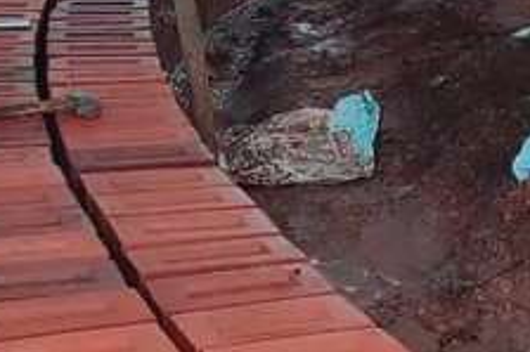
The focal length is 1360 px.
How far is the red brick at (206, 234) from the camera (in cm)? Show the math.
Opposite edges: (123, 248), (275, 227)
Physical size: about 25.5 cm
Apparent size = sqrt((275 - 123)^2 + (248 - 227)^2) = 153 px
Depth = focal length * physical size / apparent size = 1360 * 25.5 / 153 = 226.7 cm
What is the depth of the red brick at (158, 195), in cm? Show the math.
Opposite edges: (92, 196), (240, 188)
Physical size: about 26.3 cm
Apparent size = sqrt((240 - 92)^2 + (196 - 188)^2) = 148 px
Depth = focal length * physical size / apparent size = 1360 * 26.3 / 148 = 241.7 cm
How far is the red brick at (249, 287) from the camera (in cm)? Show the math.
Opposite edges: (152, 297), (325, 278)
Physical size: about 25.9 cm
Apparent size = sqrt((325 - 152)^2 + (297 - 278)^2) = 174 px
Depth = focal length * physical size / apparent size = 1360 * 25.9 / 174 = 202.4 cm
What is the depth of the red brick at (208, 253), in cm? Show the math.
Opposite edges: (129, 258), (289, 240)
Physical size: about 25.3 cm
Apparent size = sqrt((289 - 129)^2 + (258 - 240)^2) = 161 px
Depth = focal length * physical size / apparent size = 1360 * 25.3 / 161 = 213.7 cm
